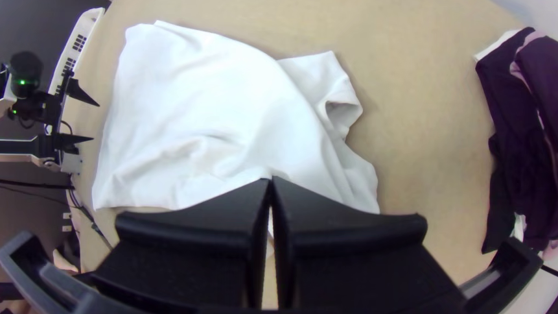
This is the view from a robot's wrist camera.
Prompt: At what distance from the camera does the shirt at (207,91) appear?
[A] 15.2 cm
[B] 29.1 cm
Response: B

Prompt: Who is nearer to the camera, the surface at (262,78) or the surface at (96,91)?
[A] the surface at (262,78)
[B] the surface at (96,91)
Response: A

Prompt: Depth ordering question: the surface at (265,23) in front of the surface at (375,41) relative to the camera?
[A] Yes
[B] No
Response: B

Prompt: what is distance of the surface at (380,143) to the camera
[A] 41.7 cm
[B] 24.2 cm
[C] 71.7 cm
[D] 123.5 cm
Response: B

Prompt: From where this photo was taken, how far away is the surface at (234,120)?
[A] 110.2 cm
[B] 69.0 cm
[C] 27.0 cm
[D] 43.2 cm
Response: C

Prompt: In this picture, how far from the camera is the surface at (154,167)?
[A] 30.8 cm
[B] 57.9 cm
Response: A

